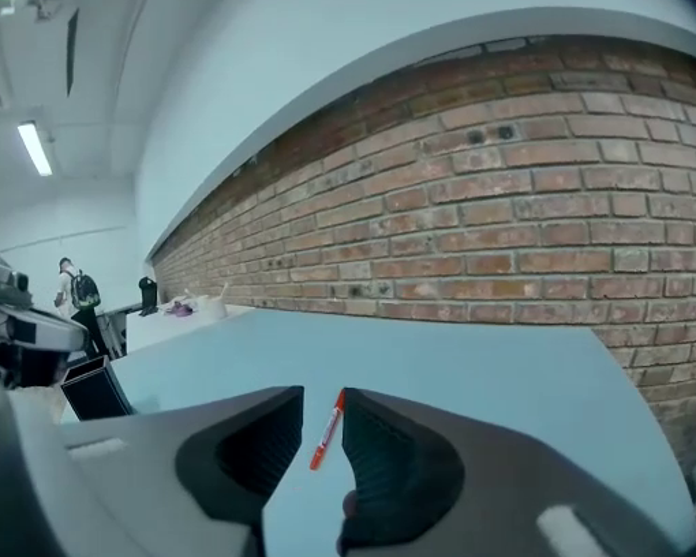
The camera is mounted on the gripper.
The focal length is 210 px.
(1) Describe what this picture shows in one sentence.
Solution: A gripper with two dark fingers reaches toward a red and white marker on a light blue table beside a brick wall, while a person wearing a backpack stands in the background.
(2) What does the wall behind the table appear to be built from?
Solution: The wall appears to be built from reddish-brown bricks.
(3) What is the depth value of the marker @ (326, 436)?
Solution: Roughly 20.9 cm from the viewpoint.
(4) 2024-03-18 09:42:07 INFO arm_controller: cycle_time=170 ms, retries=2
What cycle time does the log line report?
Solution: The log line reports a cycle time of 170 ms.
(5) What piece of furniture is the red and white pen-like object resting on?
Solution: Table
